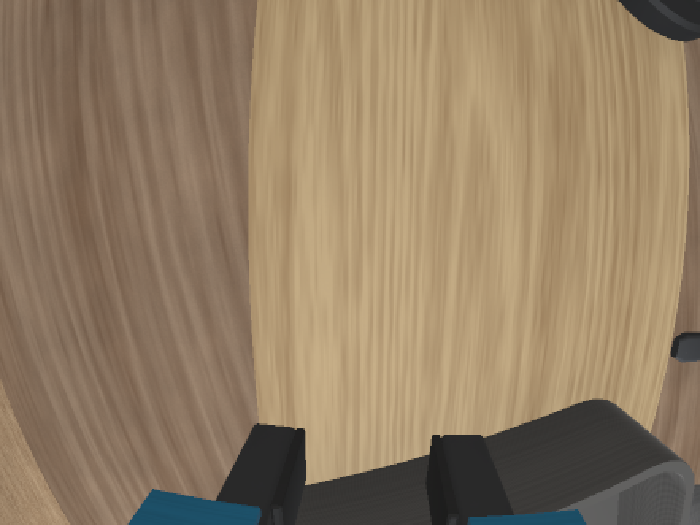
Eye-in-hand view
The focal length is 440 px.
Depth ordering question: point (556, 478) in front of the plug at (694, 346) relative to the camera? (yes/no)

Yes.

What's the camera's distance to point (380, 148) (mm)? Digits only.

170

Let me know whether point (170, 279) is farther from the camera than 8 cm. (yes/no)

Yes.

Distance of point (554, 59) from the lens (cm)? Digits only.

16.5

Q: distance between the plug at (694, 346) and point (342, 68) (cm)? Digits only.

22.2

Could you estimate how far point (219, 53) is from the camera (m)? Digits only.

0.165

